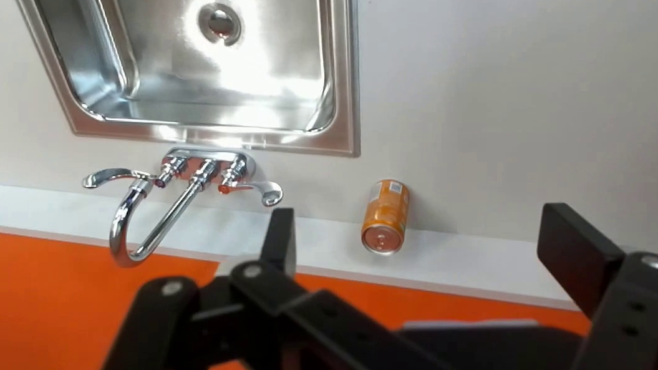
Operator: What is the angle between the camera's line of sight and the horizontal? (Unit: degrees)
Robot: 51°.
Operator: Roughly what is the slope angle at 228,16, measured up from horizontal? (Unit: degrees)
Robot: 4°.
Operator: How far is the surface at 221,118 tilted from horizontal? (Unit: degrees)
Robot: 82°.
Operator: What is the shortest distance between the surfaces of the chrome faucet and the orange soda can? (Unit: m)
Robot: 0.13 meters.
